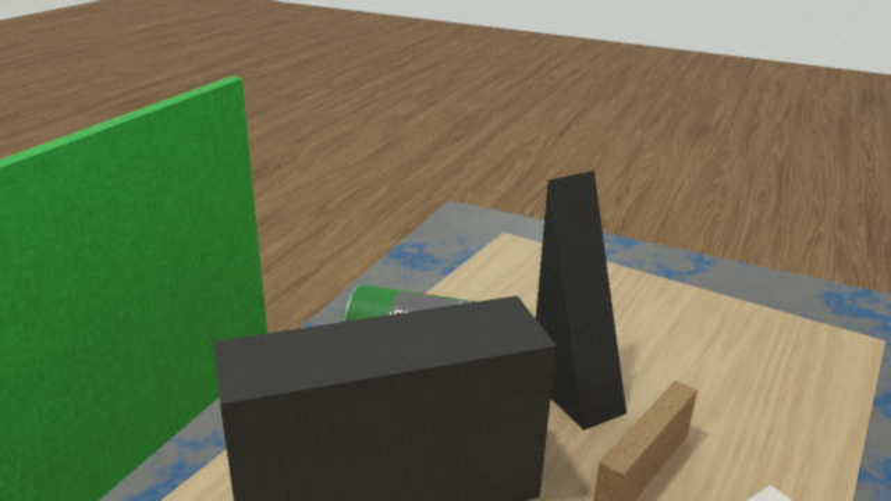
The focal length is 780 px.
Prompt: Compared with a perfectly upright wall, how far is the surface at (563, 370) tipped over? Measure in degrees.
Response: 0°

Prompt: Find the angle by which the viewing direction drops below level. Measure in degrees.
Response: 28°

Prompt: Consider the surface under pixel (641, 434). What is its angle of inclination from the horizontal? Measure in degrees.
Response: 0°

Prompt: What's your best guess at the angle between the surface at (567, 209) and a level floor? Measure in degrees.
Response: 68°

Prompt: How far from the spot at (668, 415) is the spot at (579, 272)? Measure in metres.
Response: 0.128m

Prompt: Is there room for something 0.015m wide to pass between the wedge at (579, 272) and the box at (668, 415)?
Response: yes

